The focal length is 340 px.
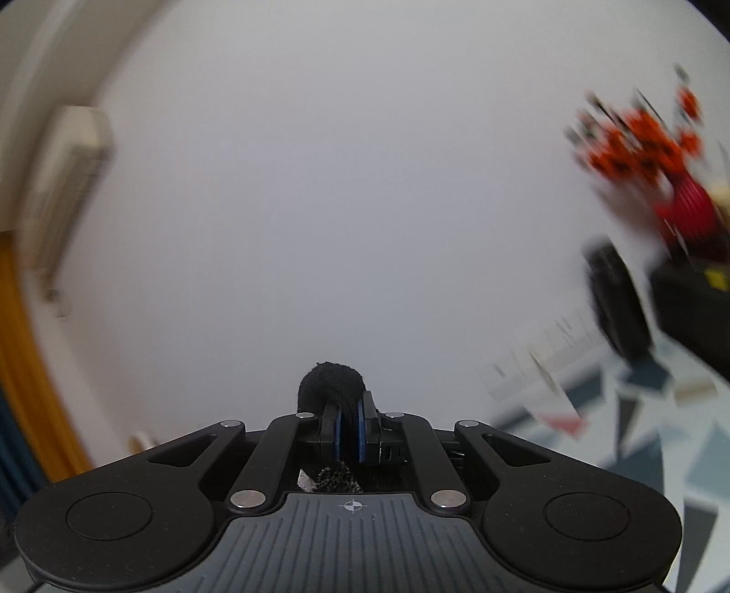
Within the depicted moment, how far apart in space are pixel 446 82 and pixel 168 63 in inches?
34.19

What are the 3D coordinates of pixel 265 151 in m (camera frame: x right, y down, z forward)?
(-0.191, -0.395, 0.717)

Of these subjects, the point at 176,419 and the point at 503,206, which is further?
the point at 176,419

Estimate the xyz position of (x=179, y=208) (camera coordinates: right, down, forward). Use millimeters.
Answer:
(-467, -312, 841)

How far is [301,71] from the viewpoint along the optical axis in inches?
24.88

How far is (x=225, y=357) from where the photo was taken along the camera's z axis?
35.94 inches

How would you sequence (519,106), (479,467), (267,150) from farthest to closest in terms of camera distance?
1. (267,150)
2. (519,106)
3. (479,467)

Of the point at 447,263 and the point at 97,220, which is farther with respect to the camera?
the point at 97,220

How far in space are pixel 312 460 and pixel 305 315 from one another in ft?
2.35

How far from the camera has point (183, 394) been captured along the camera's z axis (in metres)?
1.02

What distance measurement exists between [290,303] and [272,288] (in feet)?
0.19

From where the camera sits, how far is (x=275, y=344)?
2.785 ft

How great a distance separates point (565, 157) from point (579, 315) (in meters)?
0.33

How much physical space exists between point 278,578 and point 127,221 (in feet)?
3.98

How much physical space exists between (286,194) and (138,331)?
2.445 feet

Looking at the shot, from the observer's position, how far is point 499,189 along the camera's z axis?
580mm

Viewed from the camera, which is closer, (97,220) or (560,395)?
(560,395)

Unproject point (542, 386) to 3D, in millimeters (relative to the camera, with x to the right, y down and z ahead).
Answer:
(443, 151, 670)

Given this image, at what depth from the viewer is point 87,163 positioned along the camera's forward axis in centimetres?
91.5

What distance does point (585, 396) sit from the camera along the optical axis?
1.854 ft

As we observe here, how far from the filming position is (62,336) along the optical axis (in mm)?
1342

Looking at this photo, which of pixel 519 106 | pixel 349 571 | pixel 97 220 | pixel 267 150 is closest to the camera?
pixel 349 571

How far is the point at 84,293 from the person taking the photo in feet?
3.76
